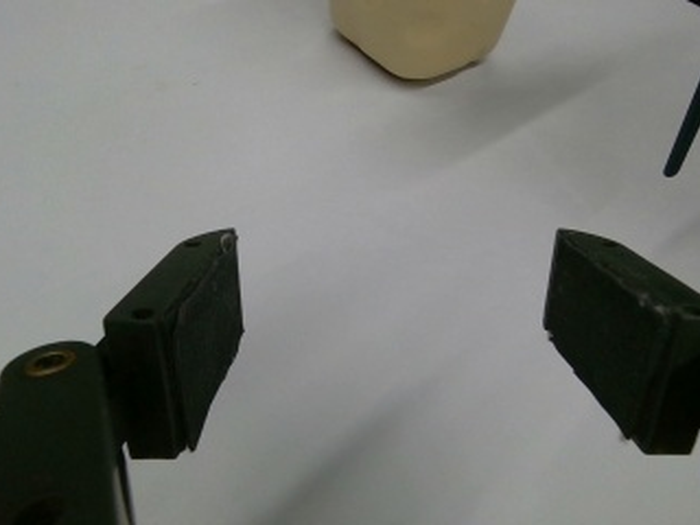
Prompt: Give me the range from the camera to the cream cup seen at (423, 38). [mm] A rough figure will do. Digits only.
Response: 238

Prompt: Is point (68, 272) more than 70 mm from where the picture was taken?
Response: yep

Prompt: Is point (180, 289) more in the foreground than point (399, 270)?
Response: yep

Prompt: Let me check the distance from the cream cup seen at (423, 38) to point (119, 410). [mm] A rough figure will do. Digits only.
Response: 227

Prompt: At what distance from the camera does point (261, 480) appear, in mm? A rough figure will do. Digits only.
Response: 139

